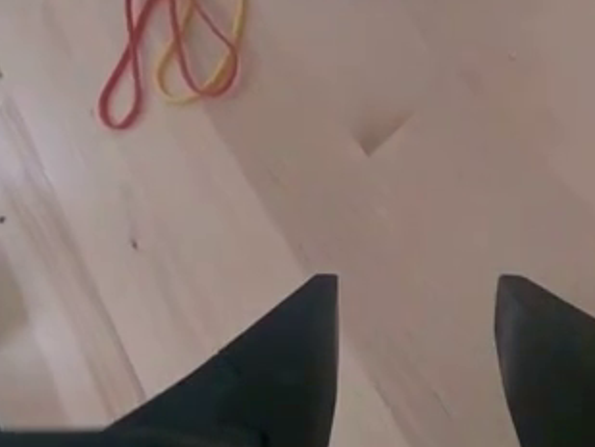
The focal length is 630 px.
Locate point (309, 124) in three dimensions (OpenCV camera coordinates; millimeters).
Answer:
(5, -39, 246)

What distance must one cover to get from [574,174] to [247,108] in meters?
0.134

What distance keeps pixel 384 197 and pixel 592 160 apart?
0.237 ft

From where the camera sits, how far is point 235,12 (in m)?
0.273

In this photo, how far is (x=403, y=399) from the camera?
8.35 inches

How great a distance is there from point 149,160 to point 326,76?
9.4cm

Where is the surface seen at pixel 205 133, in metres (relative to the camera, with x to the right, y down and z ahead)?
(-0.039, -0.039, 0.274)

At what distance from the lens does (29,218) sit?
32.8 centimetres

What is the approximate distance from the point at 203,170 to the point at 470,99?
4.65 inches

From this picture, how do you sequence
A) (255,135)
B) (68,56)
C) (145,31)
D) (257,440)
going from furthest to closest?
1. (68,56)
2. (145,31)
3. (255,135)
4. (257,440)

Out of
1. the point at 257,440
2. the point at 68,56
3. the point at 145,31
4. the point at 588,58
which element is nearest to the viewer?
the point at 257,440

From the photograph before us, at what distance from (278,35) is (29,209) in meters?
0.160

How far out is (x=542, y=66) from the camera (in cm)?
20.0

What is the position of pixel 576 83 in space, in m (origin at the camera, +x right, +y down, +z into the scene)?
(0.091, -0.045, 0.194)

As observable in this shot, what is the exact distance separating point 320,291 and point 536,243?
0.403 ft

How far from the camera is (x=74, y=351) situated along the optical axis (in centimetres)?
29.9

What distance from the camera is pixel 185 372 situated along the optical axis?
0.263m

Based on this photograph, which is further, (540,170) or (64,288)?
(64,288)

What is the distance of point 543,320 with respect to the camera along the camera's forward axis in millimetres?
82

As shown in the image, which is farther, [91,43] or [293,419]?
[91,43]

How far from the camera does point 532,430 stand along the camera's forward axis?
8.7cm

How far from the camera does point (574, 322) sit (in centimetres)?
8.1

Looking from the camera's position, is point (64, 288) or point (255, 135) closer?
point (255, 135)
